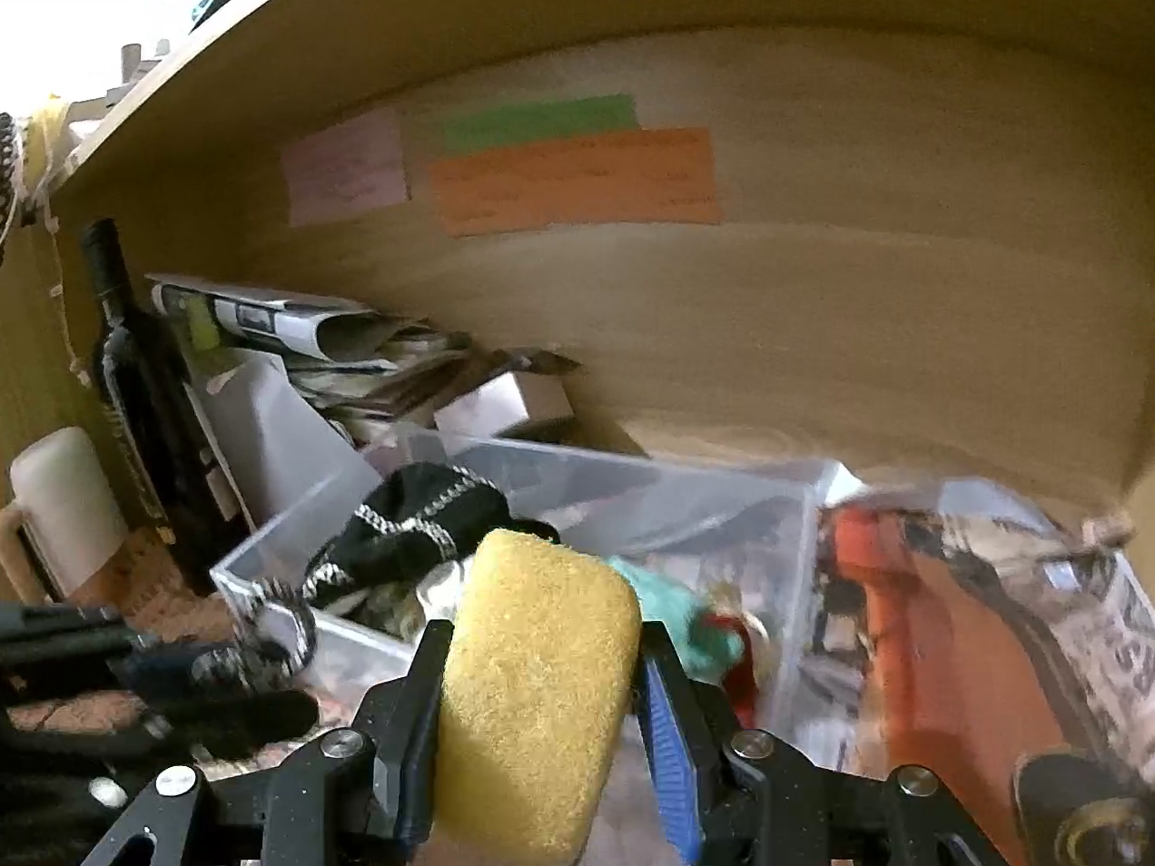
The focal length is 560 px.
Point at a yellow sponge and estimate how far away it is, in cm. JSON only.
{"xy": [544, 648], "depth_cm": 9.4}
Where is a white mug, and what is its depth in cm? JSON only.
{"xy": [64, 509], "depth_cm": 30.1}
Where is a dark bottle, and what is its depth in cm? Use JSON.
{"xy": [185, 493], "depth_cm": 33.3}
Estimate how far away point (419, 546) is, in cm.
24.2
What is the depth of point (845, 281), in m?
0.282
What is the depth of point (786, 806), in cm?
6.2
